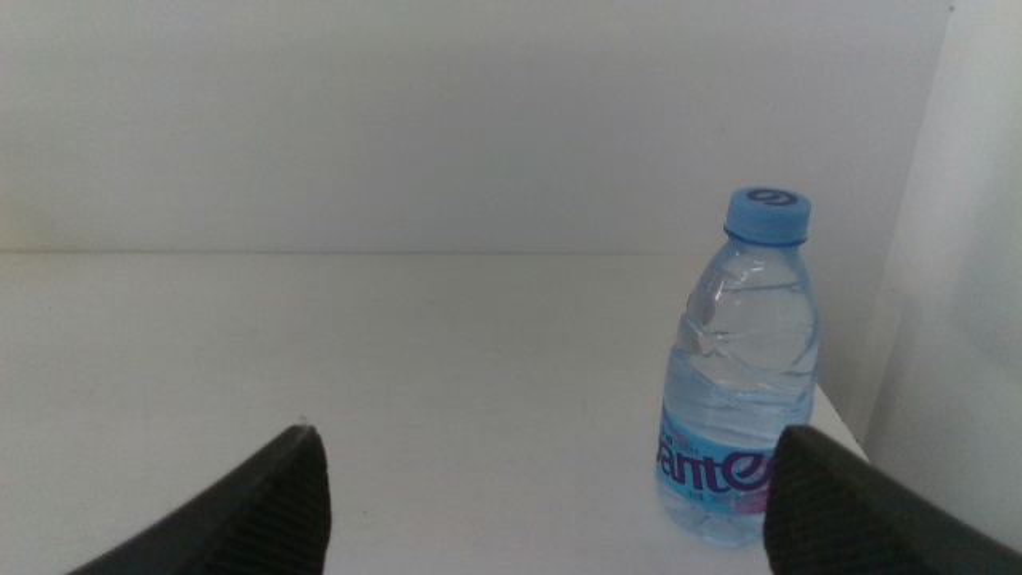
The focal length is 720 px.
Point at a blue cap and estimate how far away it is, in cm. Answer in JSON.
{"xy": [768, 213], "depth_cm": 27.5}
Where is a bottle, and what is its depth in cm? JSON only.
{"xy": [740, 384], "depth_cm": 29.9}
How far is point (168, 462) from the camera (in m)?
0.385
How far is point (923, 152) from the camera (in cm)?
58.0
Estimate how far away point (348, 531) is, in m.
0.343
